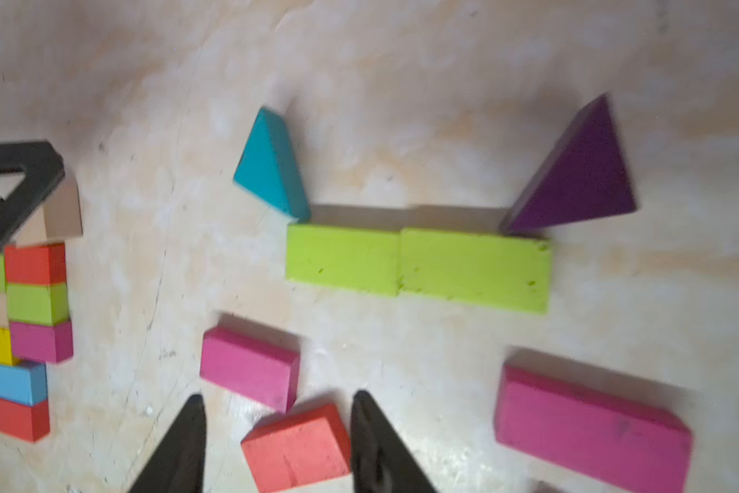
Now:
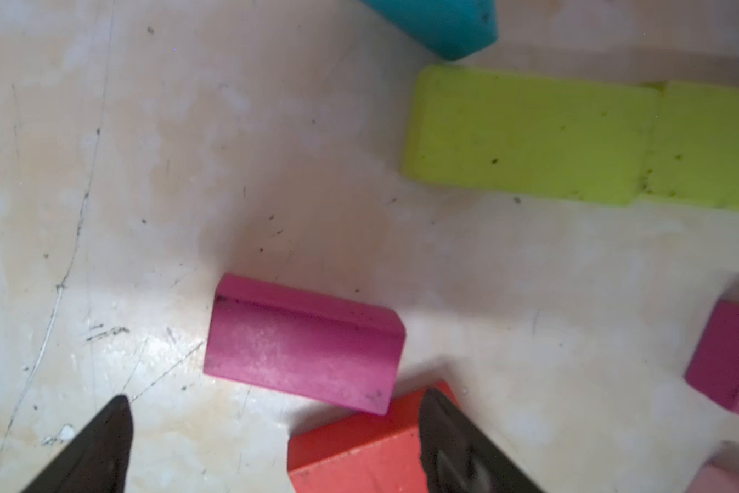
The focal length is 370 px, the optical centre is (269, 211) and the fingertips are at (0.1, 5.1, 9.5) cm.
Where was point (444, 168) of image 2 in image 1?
[298, 273]
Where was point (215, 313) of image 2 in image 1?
[202, 345]
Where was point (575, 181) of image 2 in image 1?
[363, 281]
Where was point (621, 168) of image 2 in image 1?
[385, 275]
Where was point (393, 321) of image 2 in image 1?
[292, 358]
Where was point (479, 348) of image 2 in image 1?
[351, 383]
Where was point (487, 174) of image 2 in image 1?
[318, 277]
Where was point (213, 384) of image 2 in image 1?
[213, 390]
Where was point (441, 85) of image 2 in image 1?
[290, 234]
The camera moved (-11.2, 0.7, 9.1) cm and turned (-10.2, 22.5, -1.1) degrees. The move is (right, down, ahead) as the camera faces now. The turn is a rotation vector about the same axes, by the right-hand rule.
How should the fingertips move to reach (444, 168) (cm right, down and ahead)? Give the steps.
In image 1: (298, 273)
Lens distortion: small
Corrected for the turn = (298, 273) rotated by (10.2, -22.5, 1.1) degrees = (148, 206)
Parallax in x = 148 − 444 = -296 px
Pixels from centre = 148 − 269 = -121 px
Depth = (focal length × move right − pixels from centre × move ahead) ÷ parallax = (370 × (-11.2) − (-121) × 9.1) ÷ (-296) = (-4144 − (-1101.1)) ÷ (-296) = -3042.9 ÷ (-296) = 10.3 cm
Right of the camera = (x − centre x) × depth ÷ focal length = (444 − 269) × 10.3 ÷ 370 = 4.9 cm
Down from the camera = (y − centre y) × depth ÷ focal length = (168 − 211) × 10.3 ÷ 370 = -1.2 cm
Offset = (right, down, depth) − fingertips = (4.9, -1.2, 10.3) − (0.1, 5.1, 9.5) = (4.8, -6.3, 0.8) cm
Between the fingers? no
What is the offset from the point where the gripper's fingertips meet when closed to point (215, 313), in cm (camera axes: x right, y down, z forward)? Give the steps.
In image 1: (202, 345)
Lens distortion: small
Corrected for the turn = (202, 345) rotated by (10.2, -22.5, 1.1) degrees = (37, 286)
Parallax in x = 37 − 215 = -178 px
Pixels from centre = 37 − 269 = -232 px
Depth = (focal length × move right − pixels from centre × move ahead) ÷ parallax = (370 × (-11.2) − (-232) × 9.1) ÷ (-178) = (-4144 − (-2111.2)) ÷ (-178) = -2032.8 ÷ (-178) = 11.4 cm
Right of the camera ≈ -1.7 cm
Down from the camera ≈ 2.9 cm
Offset = (right, down, depth) − fingertips = (-1.7, 2.9, 11.4) − (0.1, 5.1, 9.5) = (-1.8, -2.2, 1.9) cm
Between the fingers? no
